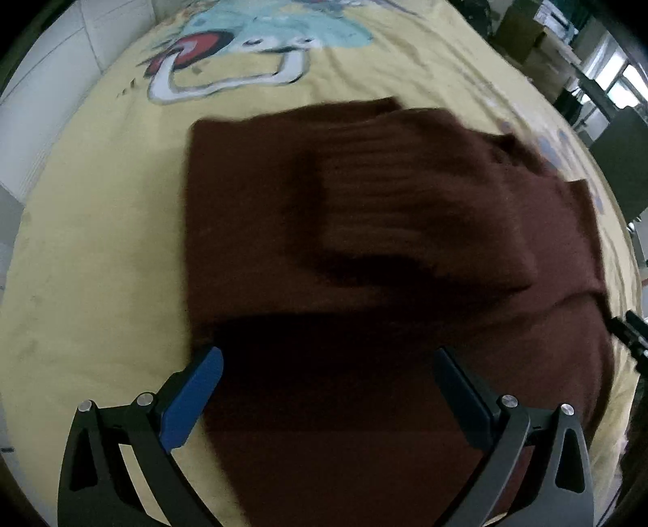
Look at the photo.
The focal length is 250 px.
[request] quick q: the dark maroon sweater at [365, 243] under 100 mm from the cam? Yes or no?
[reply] no
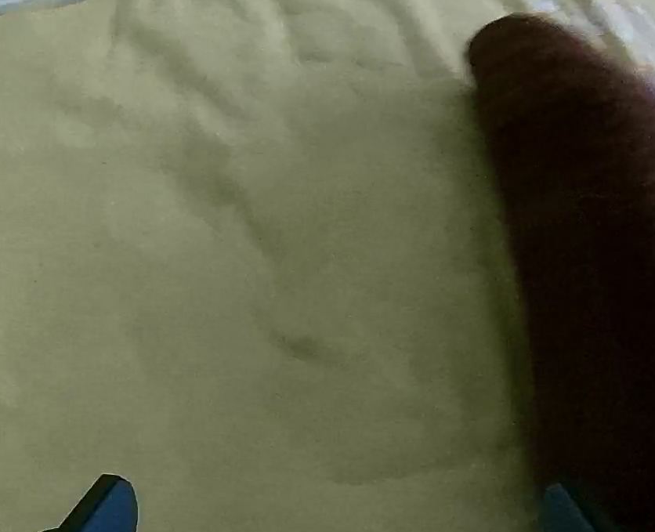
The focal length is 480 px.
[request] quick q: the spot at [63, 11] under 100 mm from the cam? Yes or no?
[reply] no
